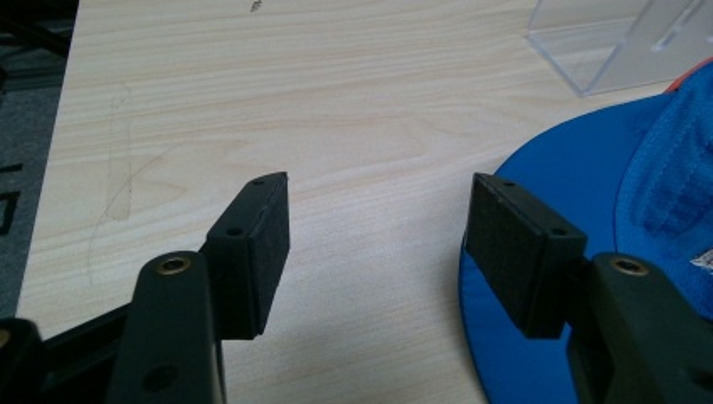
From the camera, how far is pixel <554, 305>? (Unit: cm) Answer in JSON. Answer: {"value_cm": 8.0}
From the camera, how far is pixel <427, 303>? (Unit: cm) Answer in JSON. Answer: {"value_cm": 14.1}
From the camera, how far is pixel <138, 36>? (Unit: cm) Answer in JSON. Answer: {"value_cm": 22.1}
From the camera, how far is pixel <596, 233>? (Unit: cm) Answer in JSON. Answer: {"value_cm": 14.4}
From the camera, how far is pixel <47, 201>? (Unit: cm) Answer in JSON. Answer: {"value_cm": 15.5}
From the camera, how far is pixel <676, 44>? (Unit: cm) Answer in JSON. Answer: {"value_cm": 19.4}
